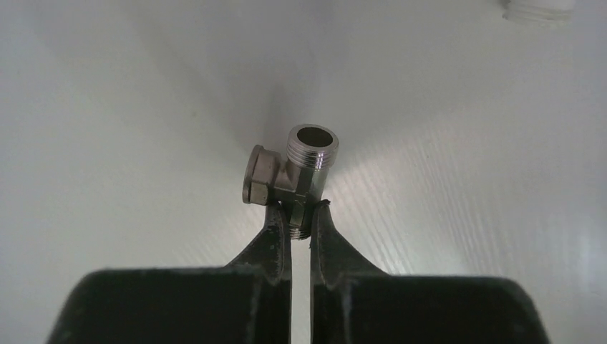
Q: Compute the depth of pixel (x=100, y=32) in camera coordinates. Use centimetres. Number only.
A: 12.9
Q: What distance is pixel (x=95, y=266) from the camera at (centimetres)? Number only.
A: 19.3
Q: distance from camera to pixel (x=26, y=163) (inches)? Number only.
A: 6.3
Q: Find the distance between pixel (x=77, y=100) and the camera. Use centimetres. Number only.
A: 14.3
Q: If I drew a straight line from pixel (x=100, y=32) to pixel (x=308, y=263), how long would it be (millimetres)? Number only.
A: 131
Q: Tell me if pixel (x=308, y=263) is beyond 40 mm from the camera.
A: yes
